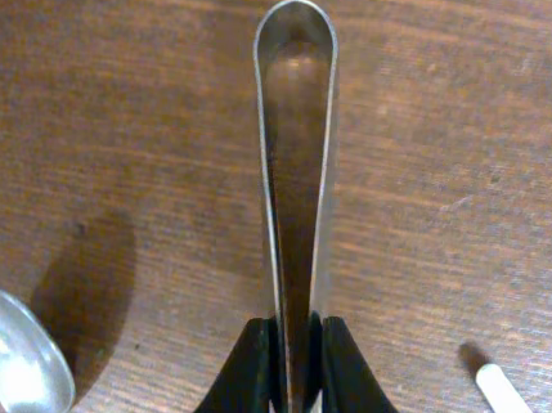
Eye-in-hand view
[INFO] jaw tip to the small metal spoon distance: 0.07 metres.
